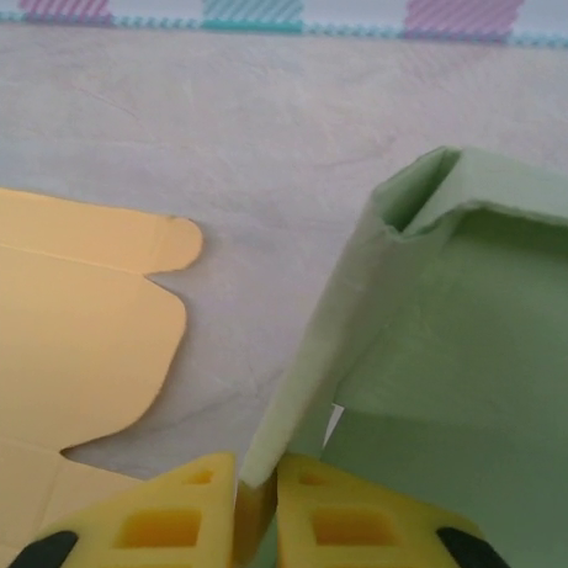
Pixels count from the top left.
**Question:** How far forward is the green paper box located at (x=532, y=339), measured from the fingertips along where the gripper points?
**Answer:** 0.03 metres.

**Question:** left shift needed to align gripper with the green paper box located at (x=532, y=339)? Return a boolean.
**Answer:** False

